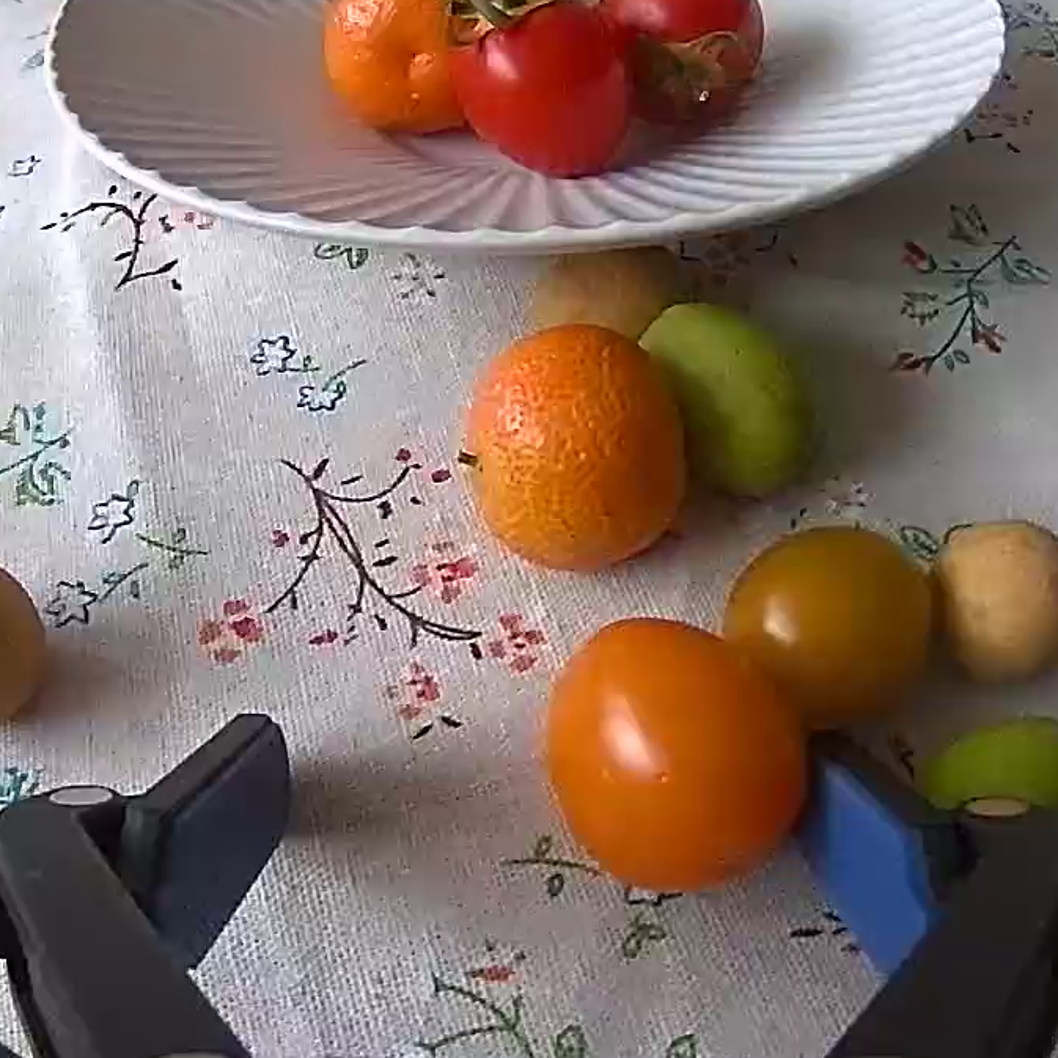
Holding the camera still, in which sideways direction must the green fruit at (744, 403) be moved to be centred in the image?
left
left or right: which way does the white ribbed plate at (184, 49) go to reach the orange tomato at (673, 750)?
right
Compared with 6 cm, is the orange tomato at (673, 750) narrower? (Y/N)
Y
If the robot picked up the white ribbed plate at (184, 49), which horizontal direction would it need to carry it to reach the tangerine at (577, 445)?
right
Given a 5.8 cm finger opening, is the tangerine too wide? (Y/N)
N
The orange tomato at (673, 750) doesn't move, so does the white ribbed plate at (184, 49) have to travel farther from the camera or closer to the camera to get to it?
closer
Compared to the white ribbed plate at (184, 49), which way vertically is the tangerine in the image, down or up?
down
